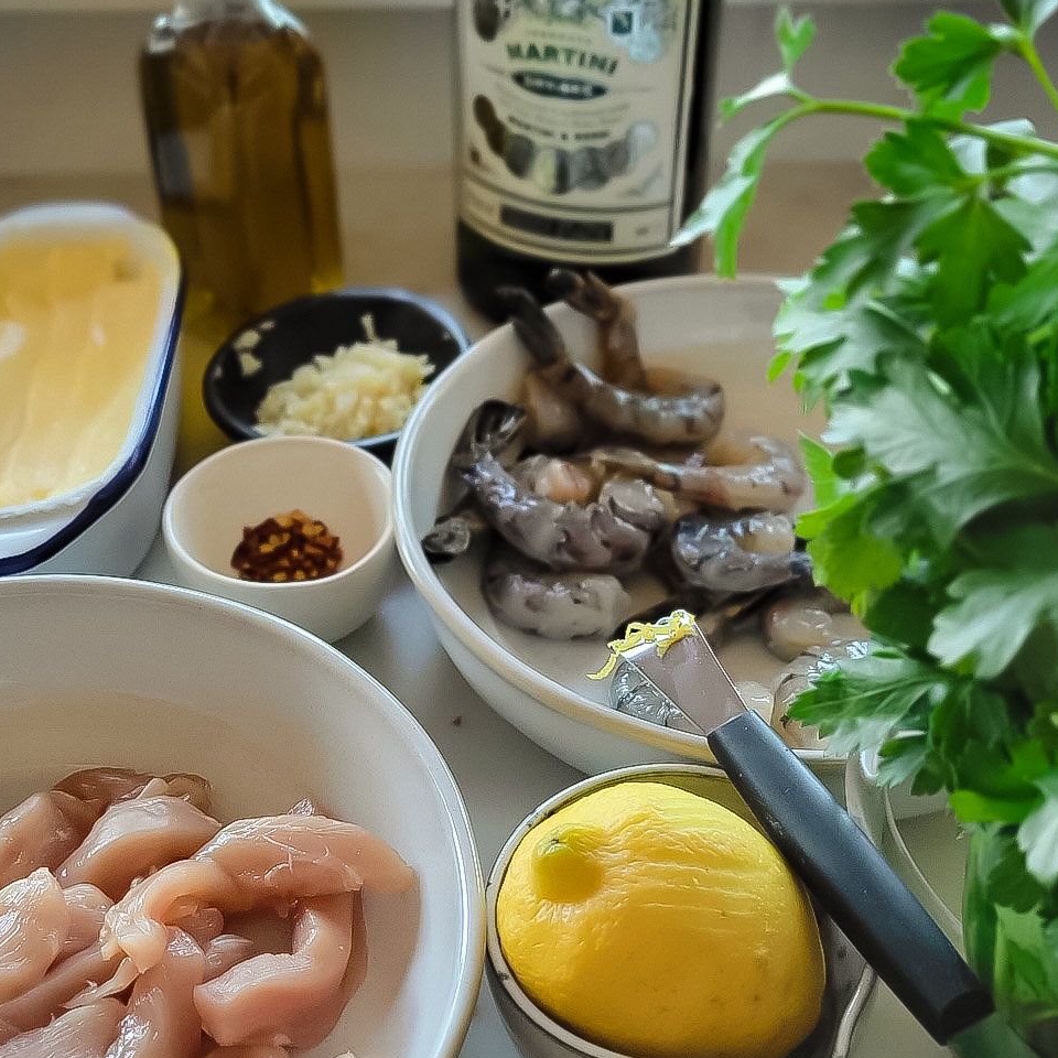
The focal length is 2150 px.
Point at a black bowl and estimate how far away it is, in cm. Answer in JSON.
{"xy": [314, 337], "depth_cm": 67.3}
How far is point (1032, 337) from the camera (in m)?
0.41
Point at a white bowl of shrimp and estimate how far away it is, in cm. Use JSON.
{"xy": [561, 667], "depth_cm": 57.7}
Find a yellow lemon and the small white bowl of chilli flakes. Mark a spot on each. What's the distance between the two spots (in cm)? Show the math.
Yellow lemon: at (662, 929), depth ~ 46.2 cm
Small white bowl of chilli flakes: at (285, 531), depth ~ 59.9 cm
Offset in the image plane ~ 12.9 cm
Depth offset = 59.9 - 46.2 = 13.7 cm
Distance = sqrt(offset in the image plane**2 + depth offset**2) = sqrt(12.9**2 + 13.7**2) = 18.8 cm
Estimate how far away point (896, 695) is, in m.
0.44
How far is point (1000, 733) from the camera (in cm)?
41.6
